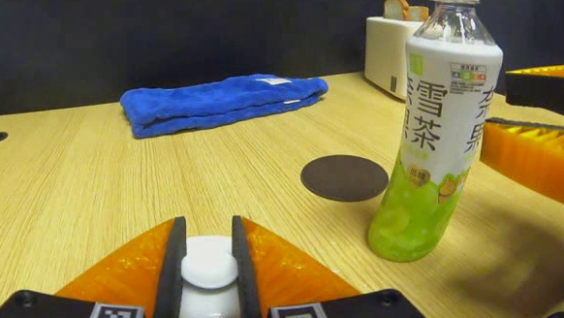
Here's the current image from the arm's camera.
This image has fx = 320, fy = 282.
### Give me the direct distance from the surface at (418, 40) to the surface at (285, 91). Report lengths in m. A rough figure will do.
0.35

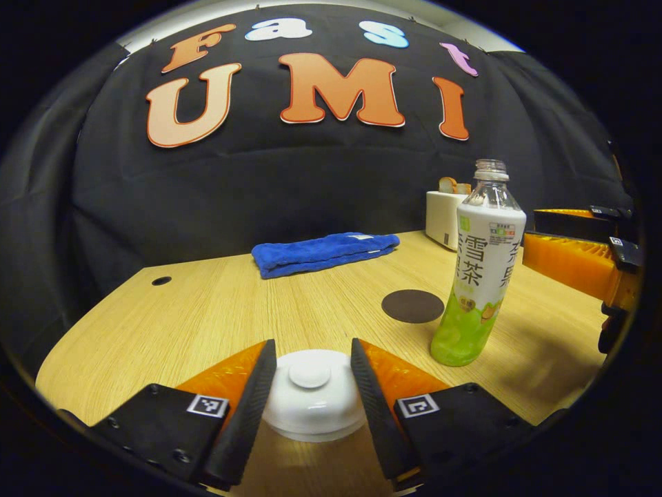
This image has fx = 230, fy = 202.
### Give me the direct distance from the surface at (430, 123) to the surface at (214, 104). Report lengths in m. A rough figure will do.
0.62

